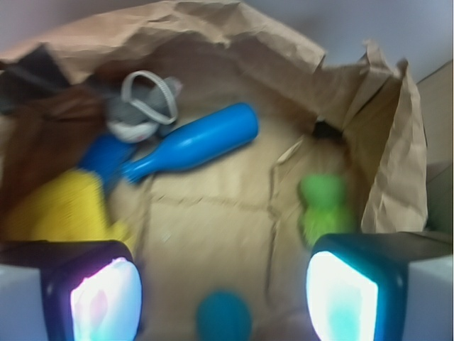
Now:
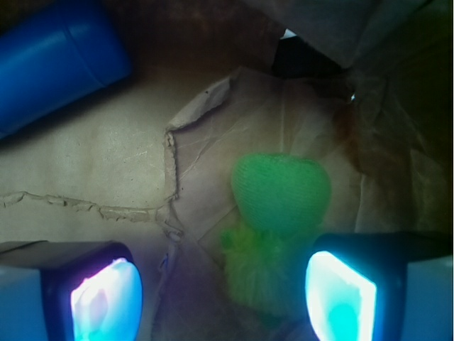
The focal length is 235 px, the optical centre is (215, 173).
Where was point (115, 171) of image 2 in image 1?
[246, 185]
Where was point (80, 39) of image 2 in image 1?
[244, 127]
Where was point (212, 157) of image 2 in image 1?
[290, 176]
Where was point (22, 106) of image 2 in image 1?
[213, 154]
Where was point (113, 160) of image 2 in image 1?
[244, 180]
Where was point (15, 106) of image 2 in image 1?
[211, 154]
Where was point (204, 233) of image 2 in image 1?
[290, 214]
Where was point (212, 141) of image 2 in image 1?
[290, 168]
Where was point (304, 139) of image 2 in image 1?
[332, 166]
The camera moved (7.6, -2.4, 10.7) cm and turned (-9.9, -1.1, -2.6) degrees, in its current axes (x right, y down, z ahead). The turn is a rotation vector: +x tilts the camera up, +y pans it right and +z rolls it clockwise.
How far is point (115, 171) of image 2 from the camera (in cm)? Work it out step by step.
In image 1: (246, 185)
Lens distortion: small
Corrected for the turn = (246, 185) rotated by (9.9, 1.1, 2.6) degrees = (251, 146)
Disparity in x = 251 − 115 = 136 px
Pixels from centre = 251 − 215 = 36 px
Depth = (focal length × move right − pixels from centre × move ahead) ÷ disparity = (235 × 7.6 − 36 × 10.7) ÷ 136 = (1786 − 385.2) ÷ 136 = 1400.8 ÷ 136 = 10.3 cm
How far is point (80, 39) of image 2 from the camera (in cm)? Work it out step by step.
In image 1: (244, 127)
Lens distortion: too large to triangulate
Depth ≈ 7.5 cm
